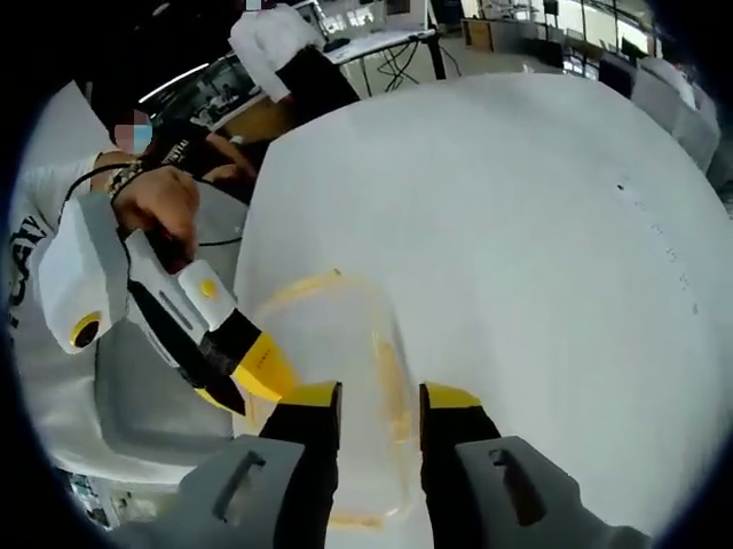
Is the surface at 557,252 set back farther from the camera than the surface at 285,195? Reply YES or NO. NO
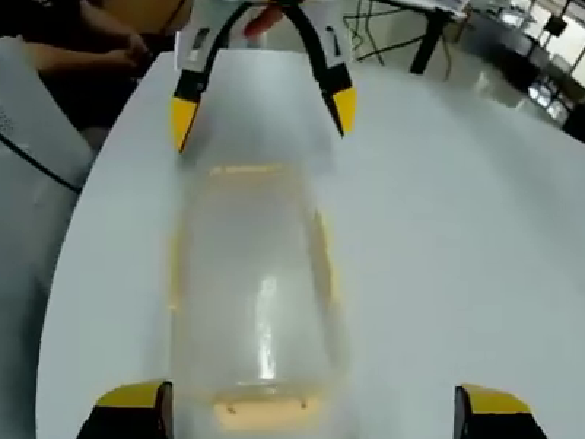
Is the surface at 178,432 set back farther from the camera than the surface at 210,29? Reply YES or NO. NO
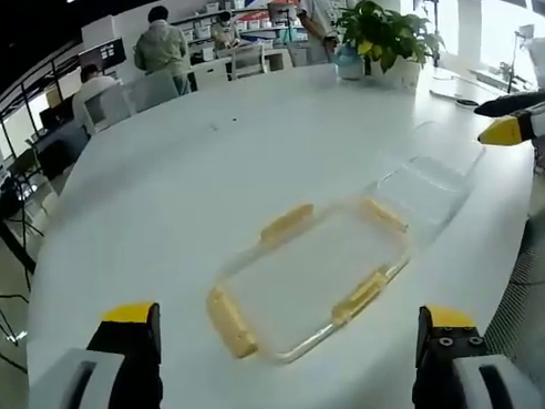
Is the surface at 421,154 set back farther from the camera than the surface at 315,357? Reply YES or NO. YES
